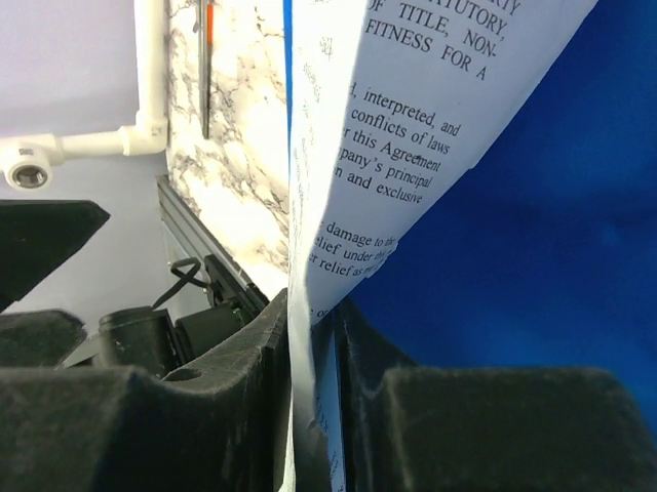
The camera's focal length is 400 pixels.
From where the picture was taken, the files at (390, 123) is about 8.8 centimetres away.
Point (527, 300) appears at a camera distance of 15.1 centimetres.
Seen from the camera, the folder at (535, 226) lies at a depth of 14.1 centimetres.
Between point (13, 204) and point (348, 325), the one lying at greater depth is point (13, 204).
